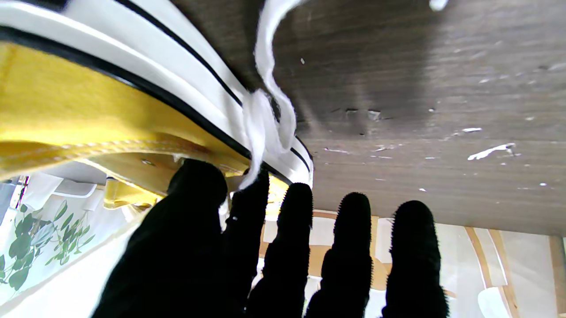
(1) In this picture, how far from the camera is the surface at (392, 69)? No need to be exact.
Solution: 3 inches.
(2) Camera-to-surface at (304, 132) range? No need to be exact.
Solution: 6 inches.
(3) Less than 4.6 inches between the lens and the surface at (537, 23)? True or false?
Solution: True.
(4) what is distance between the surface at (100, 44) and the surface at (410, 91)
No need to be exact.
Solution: 4 inches.
